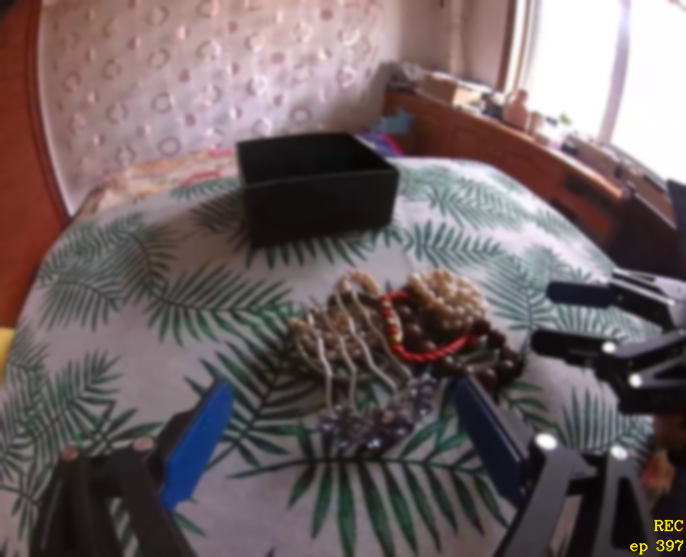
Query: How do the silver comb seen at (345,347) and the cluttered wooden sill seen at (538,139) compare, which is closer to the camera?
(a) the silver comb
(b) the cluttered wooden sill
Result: a
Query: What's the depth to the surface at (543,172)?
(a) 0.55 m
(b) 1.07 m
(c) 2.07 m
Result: b
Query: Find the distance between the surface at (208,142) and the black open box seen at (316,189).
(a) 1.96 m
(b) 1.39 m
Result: a
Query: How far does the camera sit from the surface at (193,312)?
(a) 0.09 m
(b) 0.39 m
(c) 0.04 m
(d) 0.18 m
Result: d
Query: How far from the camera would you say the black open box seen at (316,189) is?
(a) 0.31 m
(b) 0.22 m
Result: b
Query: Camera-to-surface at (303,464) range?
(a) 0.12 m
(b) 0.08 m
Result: a
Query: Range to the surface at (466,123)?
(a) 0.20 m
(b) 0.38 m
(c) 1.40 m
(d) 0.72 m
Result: c
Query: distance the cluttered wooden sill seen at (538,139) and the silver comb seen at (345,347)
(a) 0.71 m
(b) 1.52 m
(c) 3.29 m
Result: b
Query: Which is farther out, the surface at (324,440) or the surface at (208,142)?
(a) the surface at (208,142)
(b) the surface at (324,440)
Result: a
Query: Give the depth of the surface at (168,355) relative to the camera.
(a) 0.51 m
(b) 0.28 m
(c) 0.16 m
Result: c
